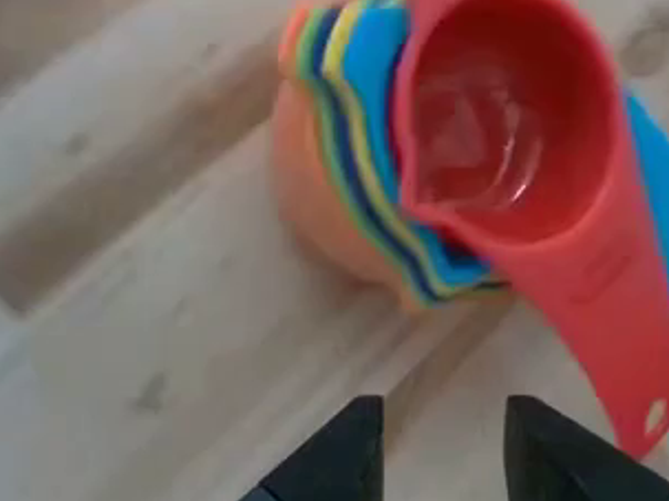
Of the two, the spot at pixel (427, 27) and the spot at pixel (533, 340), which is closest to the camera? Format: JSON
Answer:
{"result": "spot at pixel (427, 27)"}
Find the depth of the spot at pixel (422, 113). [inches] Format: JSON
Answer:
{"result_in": 6.7}
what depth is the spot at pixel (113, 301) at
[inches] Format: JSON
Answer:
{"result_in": 7.7}
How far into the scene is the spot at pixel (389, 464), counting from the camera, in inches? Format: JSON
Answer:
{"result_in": 8.8}
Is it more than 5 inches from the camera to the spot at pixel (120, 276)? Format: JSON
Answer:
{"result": true}
